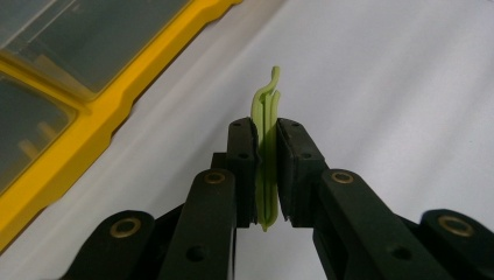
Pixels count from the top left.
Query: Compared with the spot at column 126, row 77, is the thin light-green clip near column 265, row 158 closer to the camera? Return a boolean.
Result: true
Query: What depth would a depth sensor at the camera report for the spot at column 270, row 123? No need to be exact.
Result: 10 cm
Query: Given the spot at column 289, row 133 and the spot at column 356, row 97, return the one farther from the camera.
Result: the spot at column 356, row 97
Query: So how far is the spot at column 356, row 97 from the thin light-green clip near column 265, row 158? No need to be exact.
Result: 10 cm
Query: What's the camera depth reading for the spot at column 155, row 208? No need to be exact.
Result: 16 cm
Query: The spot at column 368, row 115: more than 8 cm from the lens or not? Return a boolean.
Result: true
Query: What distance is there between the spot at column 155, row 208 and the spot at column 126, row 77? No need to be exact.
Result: 8 cm
